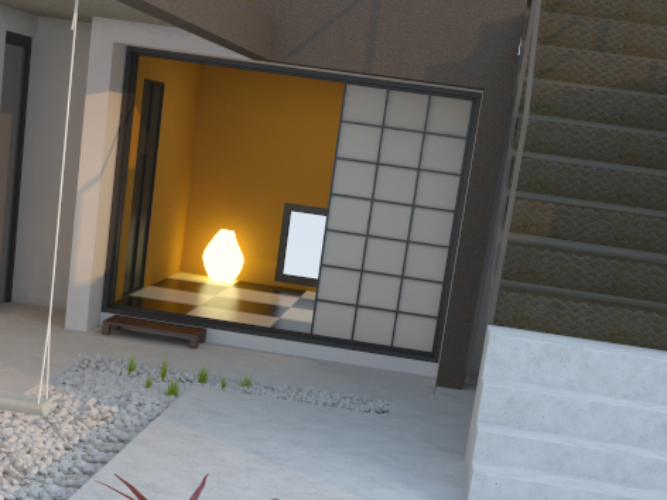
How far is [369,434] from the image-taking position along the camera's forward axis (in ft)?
22.4

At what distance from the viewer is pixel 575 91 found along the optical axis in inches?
298

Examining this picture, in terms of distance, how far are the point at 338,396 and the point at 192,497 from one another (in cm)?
320

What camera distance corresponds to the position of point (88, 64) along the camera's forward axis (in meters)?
9.70

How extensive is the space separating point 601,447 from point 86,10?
4517 millimetres

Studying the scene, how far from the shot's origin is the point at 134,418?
6.73 meters

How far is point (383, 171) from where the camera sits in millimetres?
9210

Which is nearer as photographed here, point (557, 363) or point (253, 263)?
point (557, 363)

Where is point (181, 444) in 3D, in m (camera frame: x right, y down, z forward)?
(-0.75, 0.95, 6.07)

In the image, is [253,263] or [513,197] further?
[253,263]

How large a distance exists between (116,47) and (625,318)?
4.29m

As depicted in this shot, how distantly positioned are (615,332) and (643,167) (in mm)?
1309

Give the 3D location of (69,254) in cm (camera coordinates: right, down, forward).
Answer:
(-207, 4, 983)

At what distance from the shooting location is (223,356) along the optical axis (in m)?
8.82

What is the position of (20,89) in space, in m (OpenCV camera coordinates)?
(-2.37, -1.20, 9.64)

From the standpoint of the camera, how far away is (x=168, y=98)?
35.2 feet

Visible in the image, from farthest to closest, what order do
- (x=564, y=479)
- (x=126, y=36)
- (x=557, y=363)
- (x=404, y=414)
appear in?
(x=126, y=36) → (x=404, y=414) → (x=557, y=363) → (x=564, y=479)

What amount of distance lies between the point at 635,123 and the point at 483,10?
134 centimetres

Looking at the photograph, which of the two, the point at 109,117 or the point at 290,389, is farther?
the point at 109,117

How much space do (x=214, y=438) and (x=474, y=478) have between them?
1414 millimetres

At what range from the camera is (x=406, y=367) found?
362 inches

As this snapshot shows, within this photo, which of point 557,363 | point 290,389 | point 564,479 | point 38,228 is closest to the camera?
point 564,479

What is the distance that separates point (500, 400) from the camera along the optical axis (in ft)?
19.6
